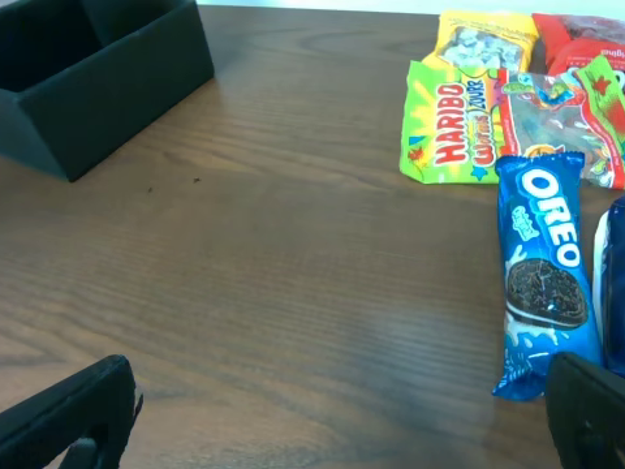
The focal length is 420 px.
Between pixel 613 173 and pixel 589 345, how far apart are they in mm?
169

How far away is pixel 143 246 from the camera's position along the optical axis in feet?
1.019

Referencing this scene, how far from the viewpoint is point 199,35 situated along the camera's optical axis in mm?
433

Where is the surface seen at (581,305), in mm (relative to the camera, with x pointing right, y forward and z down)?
(128, 194, 34)

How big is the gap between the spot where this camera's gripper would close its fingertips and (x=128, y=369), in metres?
0.047

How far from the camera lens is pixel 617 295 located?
0.224m

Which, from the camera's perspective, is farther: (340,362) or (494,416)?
(340,362)

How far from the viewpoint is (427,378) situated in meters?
0.225

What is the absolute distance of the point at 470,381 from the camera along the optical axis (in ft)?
0.725

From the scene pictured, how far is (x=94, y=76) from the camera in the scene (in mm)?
345

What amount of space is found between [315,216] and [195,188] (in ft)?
0.349

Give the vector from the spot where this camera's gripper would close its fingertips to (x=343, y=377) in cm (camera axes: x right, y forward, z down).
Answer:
(1.2, 13.5, 4.3)

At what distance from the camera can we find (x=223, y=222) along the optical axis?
1.047ft

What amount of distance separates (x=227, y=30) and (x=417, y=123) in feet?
1.117

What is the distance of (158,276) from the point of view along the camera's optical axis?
0.291 m

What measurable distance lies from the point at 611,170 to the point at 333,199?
203 millimetres

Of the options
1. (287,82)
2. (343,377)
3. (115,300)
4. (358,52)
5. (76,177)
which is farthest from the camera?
(358,52)

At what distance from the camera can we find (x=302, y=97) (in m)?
0.429

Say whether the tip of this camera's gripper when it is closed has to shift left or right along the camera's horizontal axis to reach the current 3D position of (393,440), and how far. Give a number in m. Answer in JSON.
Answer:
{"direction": "right", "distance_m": 0.036}

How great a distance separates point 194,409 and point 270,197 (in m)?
0.164

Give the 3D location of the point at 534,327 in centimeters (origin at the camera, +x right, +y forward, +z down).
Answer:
(10.4, 19.1, 4.3)

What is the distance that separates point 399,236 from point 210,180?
0.537ft

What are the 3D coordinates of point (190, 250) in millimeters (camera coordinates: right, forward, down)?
(-86, 303, 11)

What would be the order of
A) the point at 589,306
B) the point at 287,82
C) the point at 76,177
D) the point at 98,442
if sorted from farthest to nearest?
the point at 287,82, the point at 76,177, the point at 589,306, the point at 98,442

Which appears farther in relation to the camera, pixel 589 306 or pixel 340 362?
pixel 340 362

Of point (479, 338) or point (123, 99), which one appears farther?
point (123, 99)

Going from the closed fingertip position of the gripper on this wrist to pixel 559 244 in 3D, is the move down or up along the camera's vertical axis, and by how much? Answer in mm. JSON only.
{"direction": "up", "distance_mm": 29}
